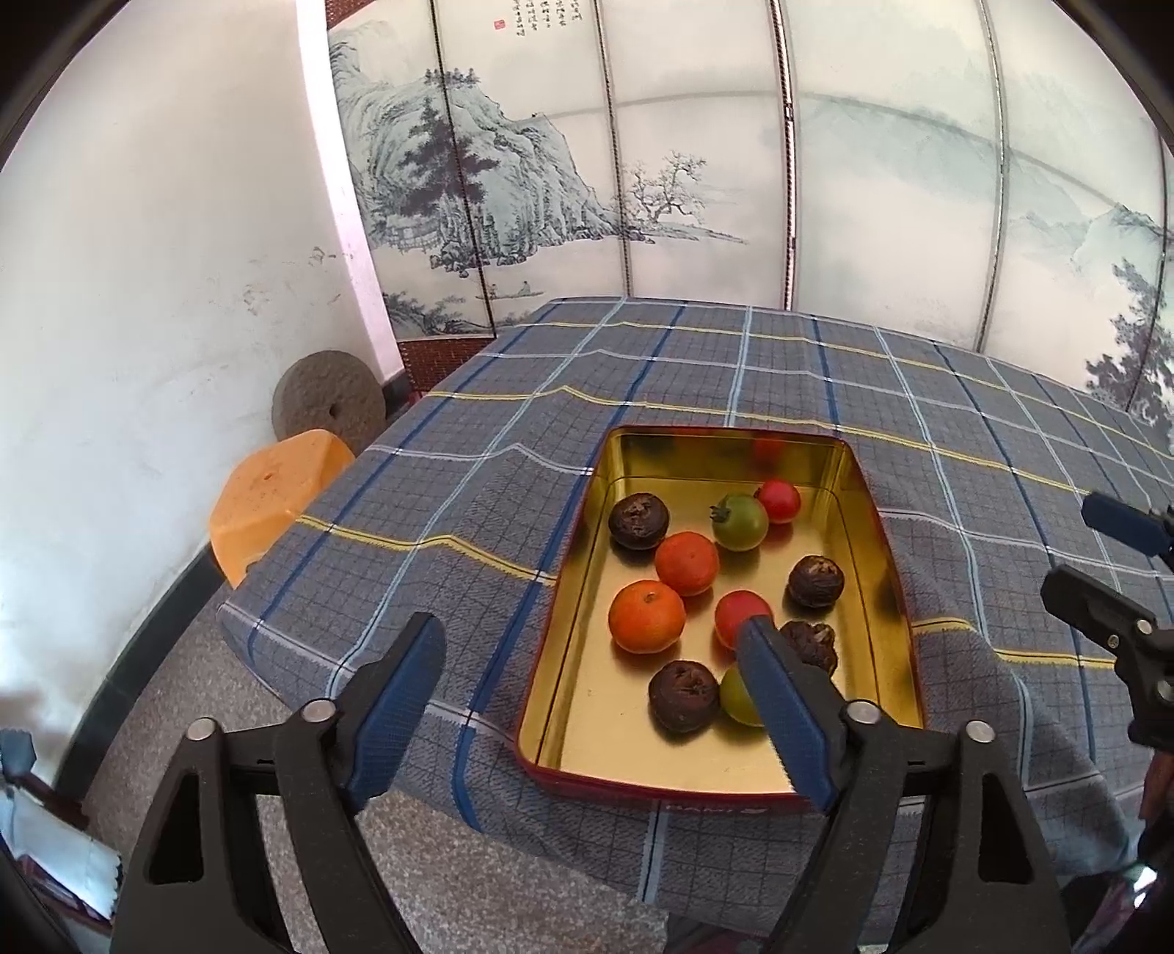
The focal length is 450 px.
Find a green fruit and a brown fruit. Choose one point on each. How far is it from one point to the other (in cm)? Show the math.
Green fruit: pixel (739, 518), depth ≈ 26.5 cm
Brown fruit: pixel (682, 693), depth ≈ 19.4 cm
Difference in the image plane ≈ 9.3 cm
Depth difference = 26.5 − 19.4 = 7.1 cm
Distance = √(difference in the image plane² + depth difference²) = √(9.3² + 7.1²) = 11.7 cm
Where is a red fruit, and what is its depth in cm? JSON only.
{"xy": [780, 498], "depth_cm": 28.1}
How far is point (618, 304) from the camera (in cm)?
68.5
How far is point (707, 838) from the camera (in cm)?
15.5
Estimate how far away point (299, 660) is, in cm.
24.4
